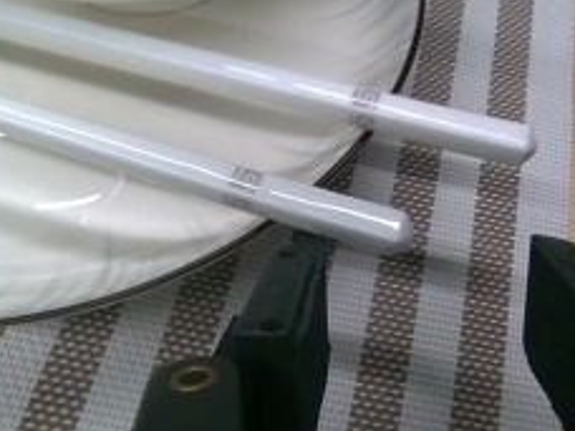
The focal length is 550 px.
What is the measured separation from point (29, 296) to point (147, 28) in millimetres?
84

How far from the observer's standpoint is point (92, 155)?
0.141 metres

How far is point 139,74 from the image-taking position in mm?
158

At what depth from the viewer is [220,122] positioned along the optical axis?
150 mm

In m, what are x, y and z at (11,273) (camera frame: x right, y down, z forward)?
(-0.057, 0.013, 0.127)

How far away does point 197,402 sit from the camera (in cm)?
6.3

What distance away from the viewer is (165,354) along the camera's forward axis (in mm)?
130

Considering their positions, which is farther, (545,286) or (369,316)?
(369,316)

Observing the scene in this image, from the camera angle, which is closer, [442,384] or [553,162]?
[442,384]

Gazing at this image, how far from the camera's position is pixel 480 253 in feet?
0.446

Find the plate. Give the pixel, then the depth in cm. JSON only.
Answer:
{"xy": [1, 243], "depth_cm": 13.5}

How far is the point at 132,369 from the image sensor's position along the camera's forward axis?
12.9cm

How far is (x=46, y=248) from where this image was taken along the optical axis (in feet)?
0.438

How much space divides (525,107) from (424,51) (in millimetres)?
35

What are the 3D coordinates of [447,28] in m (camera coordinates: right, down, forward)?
(0.051, -0.059, 0.170)

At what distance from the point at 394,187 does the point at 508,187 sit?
0.032 m

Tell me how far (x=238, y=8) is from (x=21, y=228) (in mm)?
84

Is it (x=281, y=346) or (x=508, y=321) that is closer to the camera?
(x=281, y=346)
